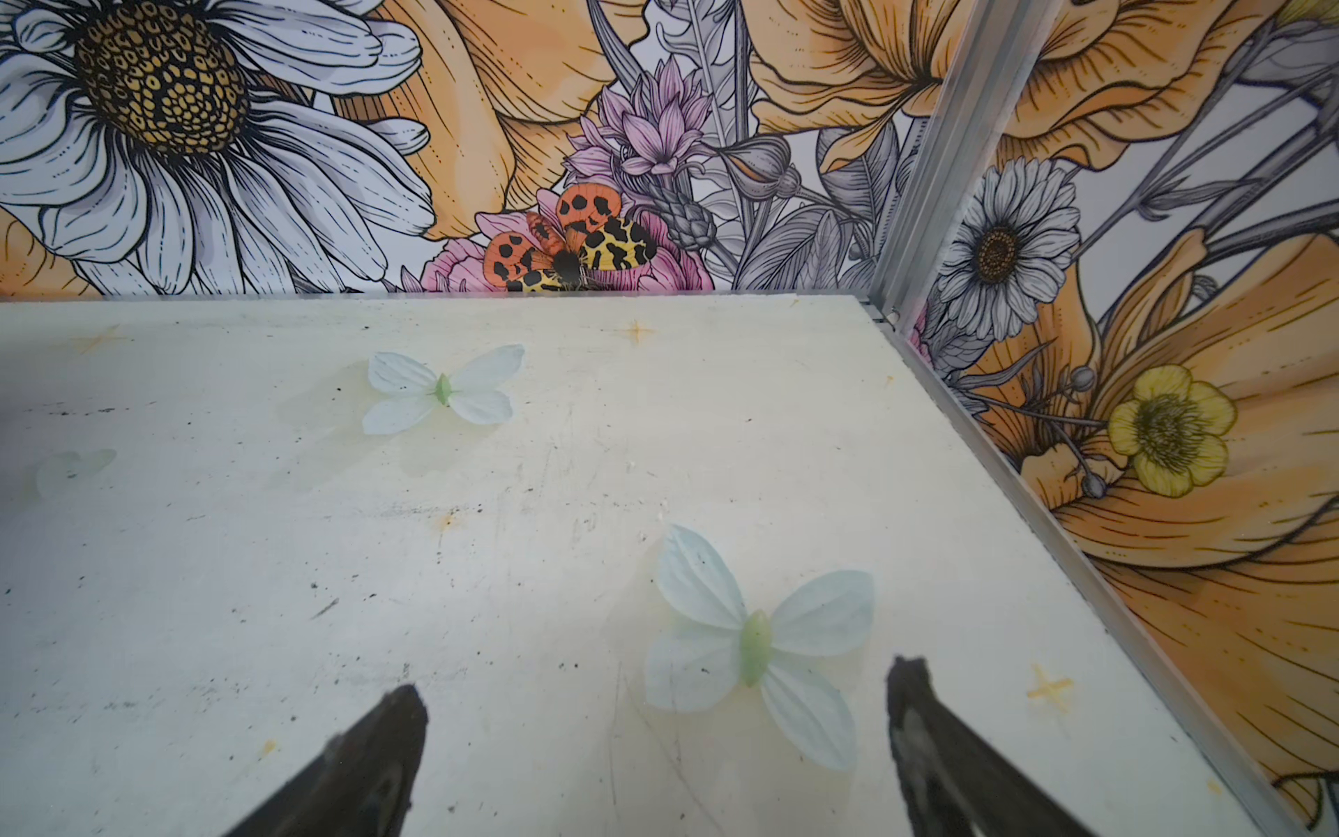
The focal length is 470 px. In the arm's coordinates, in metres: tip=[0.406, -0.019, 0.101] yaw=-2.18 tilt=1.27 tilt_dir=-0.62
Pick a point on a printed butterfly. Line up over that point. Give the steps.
Printed butterfly: pixel (579, 245)
Going straight down, the gripper lands at: (642, 812)
Error right in the image ≈ -0.063 m
Error up in the image ≈ 0.378 m
Image right, in the arm's axes = (cos(yaw), sin(yaw)) = (cos(-2.18), sin(-2.18)) = (-0.572, -0.820)
Image up, in the arm's axes = (-sin(yaw), cos(yaw)) = (0.820, -0.572)
Move = error right × image right + error up × image up = -0.063 × (-0.572, -0.820) + 0.378 × (0.820, -0.572) = (0.346, -0.165) m
New position = tip + move = (0.406, -0.019) + (0.346, -0.165) = (0.752, -0.184) m
Length of the move = √(0.346² + (-0.165)²) = 0.383 m
Lined up before moving (within 0.02 m)? 0.383 ≥ 0.02, so no
